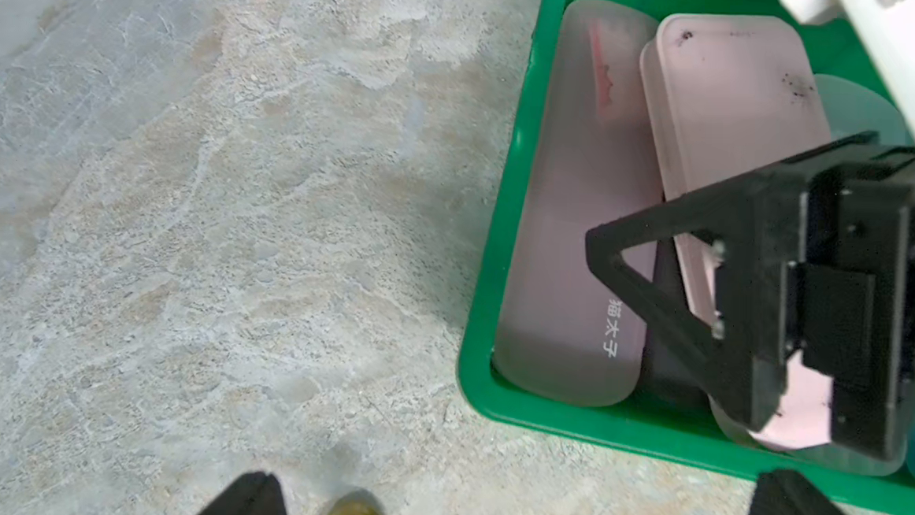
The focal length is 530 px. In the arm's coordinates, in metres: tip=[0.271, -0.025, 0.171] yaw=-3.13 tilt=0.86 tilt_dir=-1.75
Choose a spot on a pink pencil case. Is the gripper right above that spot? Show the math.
Pink pencil case: at (731, 108)
Spot straight below the gripper: (447, 442)
Gap right in the picture ≈ 0.135 m
Gap up in the picture ≈ 0.148 m
Picture right, in the arm's axes = (cos(yaw), sin(yaw)) = (cos(-3.13), sin(-3.13)) = (-1.000, -0.012)
Picture up, in the arm's axes = (-sin(yaw), cos(yaw)) = (0.012, -1.000)
Move = gap right · picture right + gap up · picture up = 0.135 · (-1.000, -0.012) + 0.148 · (0.012, -1.000) = (-0.133, -0.150) m
Target = tip + move = (0.271, -0.025) + (-0.133, -0.150) = (0.138, -0.175) m
Length of the move = √((-0.133)² + (-0.150)²) = 0.200 m
Lined up (within 0.02 m)? 0.200 ≥ 0.02, so no
